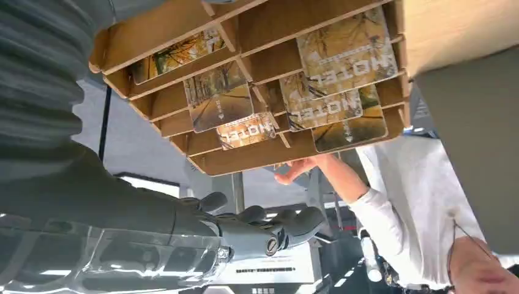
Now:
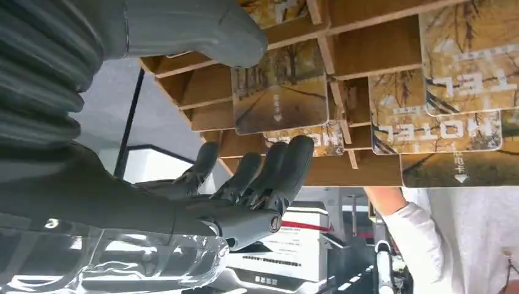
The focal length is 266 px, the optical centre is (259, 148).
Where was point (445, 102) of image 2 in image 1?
[318, 90]
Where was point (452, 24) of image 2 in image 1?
[315, 42]
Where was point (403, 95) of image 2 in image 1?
[302, 89]
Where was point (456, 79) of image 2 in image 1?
[322, 75]
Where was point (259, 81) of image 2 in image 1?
[205, 92]
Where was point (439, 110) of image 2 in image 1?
[316, 95]
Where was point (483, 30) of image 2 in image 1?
[331, 44]
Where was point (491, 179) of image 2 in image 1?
[366, 136]
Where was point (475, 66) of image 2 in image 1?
[330, 66]
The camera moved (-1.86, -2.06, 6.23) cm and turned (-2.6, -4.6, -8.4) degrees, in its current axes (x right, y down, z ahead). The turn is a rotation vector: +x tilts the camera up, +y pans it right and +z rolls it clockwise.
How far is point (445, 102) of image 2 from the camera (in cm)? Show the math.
Same point in image 1: (318, 90)
Lens distortion: small
With the camera's turn undone = (318, 90) rotated by (2.6, 4.6, 8.4) degrees = (351, 87)
Shift in x = 351 - 445 = -94 px
Pixels from centre = 351 - 259 = 92 px
Depth = (focal length * move right - pixels from centre * move ahead) / shift = (266 * (-1.86) - 92 * 6.23) / (-94) = (-494.76 - 573.16) / (-94) = -1067.92 / (-94) = 11.4 cm
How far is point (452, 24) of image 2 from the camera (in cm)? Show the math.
Same point in image 1: (315, 42)
Lens distortion: small
With the camera's turn undone = (315, 42) rotated by (2.6, 4.6, 8.4) degrees = (356, 37)
Shift in x = 356 - 452 = -96 px
Pixels from centre = 356 - 259 = 97 px
Depth = (focal length * move right - pixels from centre * move ahead) / shift = (266 * (-1.86) - 97 * 6.23) / (-96) = (-494.76 - 604.31) / (-96) = -1099.07 / (-96) = 11.4 cm
